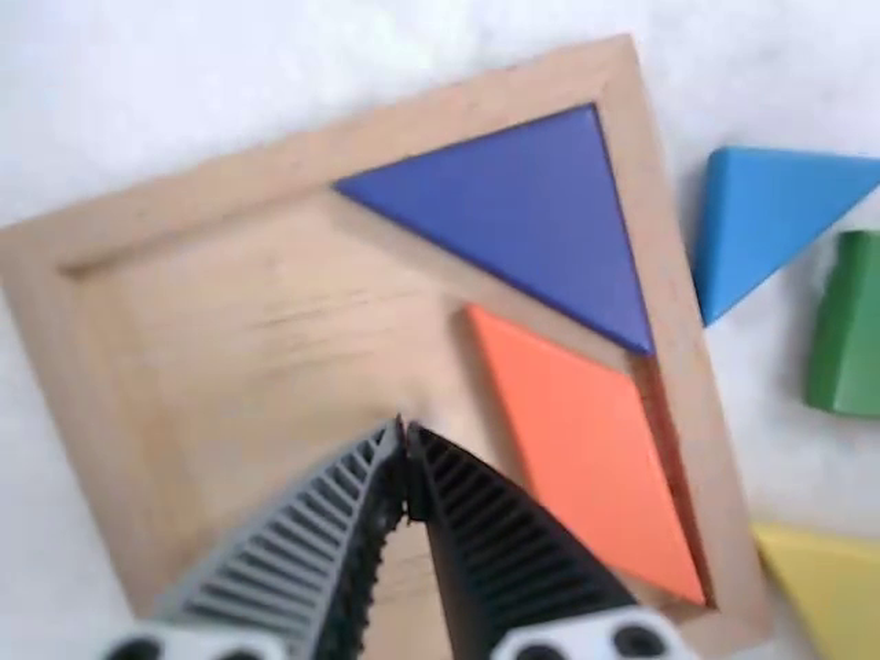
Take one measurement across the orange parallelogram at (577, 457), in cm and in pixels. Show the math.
Real size ≈ 2.5 cm
Edge pixels: (528, 476), (651, 430)
Size in the image = √((651 - 528)² + (476 - 430)²) = 131 px
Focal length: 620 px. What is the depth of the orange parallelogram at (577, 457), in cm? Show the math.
Depth = focal length · real size / size in the image = 620 · 2.5 / 131 = 11.8 cm
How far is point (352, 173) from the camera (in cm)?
11.1
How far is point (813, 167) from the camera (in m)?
0.115
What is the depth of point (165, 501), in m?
0.124
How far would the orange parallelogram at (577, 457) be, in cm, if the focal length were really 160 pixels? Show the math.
Depth = focal length · real size / size in the image = 160 · 2.5 / 131 = 3.1 cm
